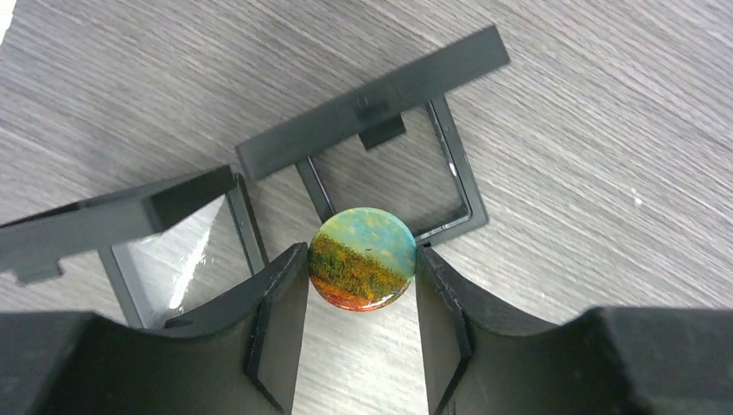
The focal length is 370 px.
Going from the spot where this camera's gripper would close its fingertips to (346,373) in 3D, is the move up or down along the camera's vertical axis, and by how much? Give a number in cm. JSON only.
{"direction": "down", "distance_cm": 6.7}

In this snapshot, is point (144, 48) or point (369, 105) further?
point (144, 48)

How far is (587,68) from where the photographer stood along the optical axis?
165 millimetres

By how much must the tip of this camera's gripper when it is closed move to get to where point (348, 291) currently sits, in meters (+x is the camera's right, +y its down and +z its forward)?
(-0.004, 0.013, -0.007)

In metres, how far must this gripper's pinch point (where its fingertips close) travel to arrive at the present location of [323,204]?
0.031

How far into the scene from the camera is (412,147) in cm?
16.7

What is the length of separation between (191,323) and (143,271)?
0.123 m

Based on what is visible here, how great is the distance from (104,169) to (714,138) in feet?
0.920

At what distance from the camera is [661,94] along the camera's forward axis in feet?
0.553

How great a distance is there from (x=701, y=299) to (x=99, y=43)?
308 mm

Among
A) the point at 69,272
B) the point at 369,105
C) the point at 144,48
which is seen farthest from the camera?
the point at 69,272

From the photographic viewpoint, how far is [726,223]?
0.183 meters

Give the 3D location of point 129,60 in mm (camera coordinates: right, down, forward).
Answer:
(-100, -62, 155)

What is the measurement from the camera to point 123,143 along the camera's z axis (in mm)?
162

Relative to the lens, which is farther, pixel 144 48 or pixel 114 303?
pixel 114 303

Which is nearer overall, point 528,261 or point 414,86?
point 414,86

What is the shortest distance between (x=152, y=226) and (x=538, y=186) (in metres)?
0.158

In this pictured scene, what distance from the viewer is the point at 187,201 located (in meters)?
0.109

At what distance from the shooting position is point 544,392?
0.048 meters

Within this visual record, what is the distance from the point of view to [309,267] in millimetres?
146

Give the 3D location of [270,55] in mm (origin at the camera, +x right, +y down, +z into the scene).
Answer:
(-41, -65, 157)

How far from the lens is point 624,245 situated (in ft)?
0.601

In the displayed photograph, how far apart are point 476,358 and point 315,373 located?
0.481 feet

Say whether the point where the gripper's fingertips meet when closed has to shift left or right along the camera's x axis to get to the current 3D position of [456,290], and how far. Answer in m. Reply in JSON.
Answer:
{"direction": "right", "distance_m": 0.026}

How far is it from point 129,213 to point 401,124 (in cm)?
7.0

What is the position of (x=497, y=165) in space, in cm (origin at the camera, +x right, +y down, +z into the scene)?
(6.0, -2.0, 17.2)

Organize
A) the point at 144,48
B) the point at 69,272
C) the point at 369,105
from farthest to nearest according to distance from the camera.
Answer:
the point at 69,272, the point at 144,48, the point at 369,105
